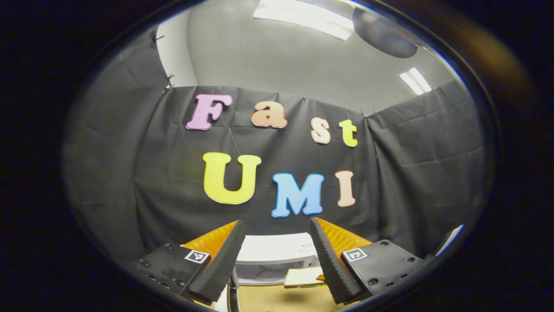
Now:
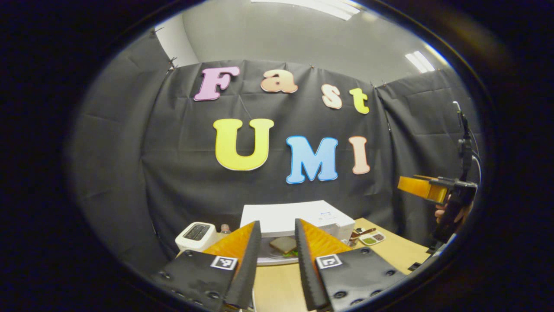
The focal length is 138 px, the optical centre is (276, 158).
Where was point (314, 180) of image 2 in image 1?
[299, 213]
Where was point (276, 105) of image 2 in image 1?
[265, 140]
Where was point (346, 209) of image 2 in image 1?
hidden
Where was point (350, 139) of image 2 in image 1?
[337, 174]
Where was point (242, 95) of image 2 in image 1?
[232, 128]
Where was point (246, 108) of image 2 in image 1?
[235, 142]
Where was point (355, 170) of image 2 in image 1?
[340, 203]
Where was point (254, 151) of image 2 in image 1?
[241, 186]
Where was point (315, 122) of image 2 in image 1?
[302, 159]
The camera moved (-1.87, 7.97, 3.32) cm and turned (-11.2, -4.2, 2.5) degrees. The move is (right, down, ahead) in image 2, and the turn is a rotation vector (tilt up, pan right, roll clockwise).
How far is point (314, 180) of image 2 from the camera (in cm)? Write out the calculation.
In image 1: (299, 213)
Lens distortion: too large to triangulate
Depth ~ 84.2 cm
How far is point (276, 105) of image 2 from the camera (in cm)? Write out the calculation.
In image 1: (265, 140)
Lens distortion: too large to triangulate
Depth ~ 83.0 cm
